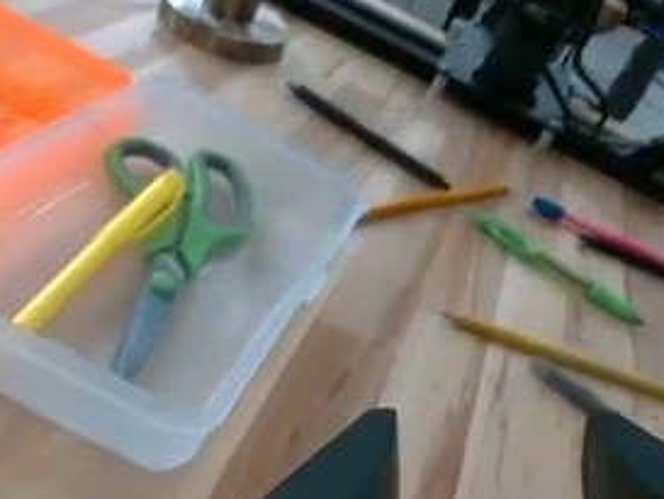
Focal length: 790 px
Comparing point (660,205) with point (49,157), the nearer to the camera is point (49,157).
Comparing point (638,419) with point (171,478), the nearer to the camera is point (171,478).
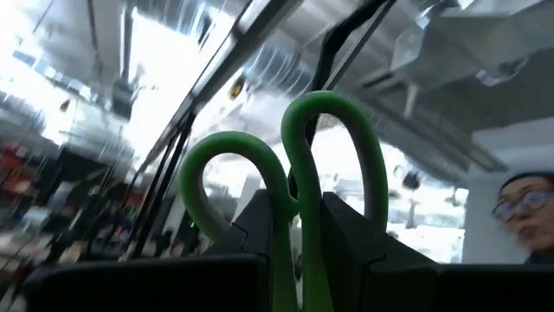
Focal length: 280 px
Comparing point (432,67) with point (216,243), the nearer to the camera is point (216,243).
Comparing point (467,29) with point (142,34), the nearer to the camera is point (467,29).
